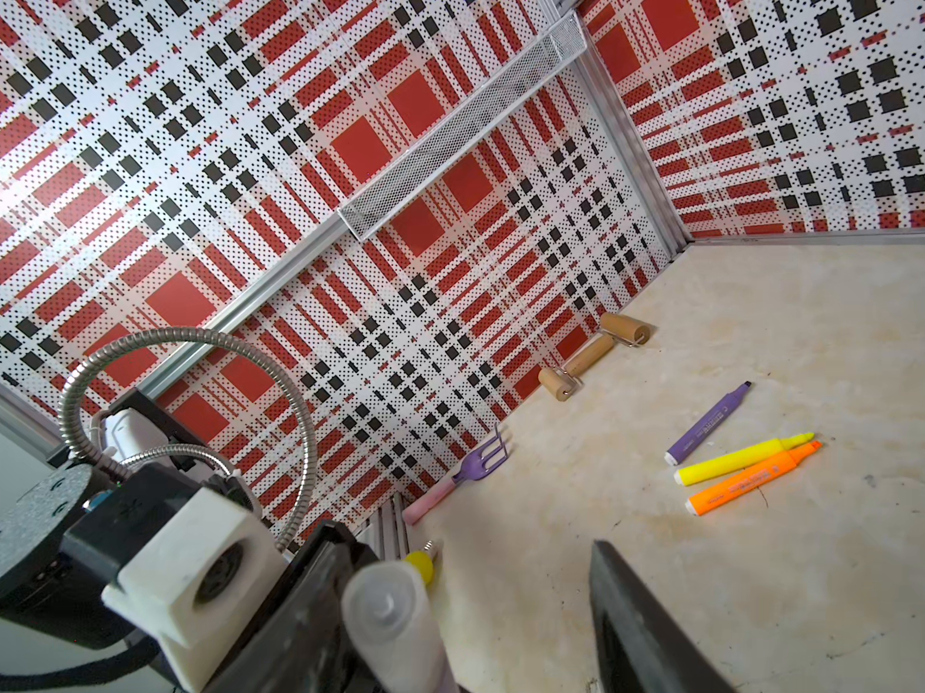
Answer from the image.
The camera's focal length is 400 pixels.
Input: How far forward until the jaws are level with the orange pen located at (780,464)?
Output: 21.1 cm
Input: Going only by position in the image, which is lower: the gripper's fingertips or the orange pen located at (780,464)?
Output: the gripper's fingertips
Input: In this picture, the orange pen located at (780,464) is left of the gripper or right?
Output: right
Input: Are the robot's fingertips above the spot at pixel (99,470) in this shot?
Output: no
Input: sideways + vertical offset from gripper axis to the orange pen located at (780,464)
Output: 27.1 cm to the right / 15.6 cm down
